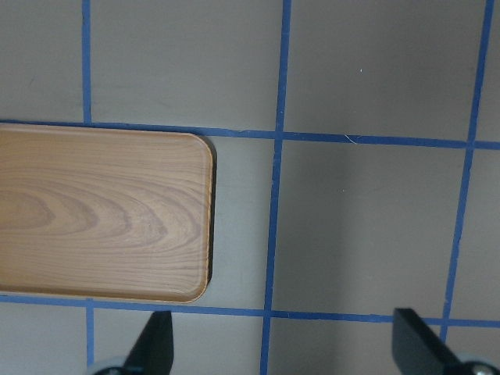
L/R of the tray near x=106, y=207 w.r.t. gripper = Left.
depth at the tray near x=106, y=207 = 0.479 m.
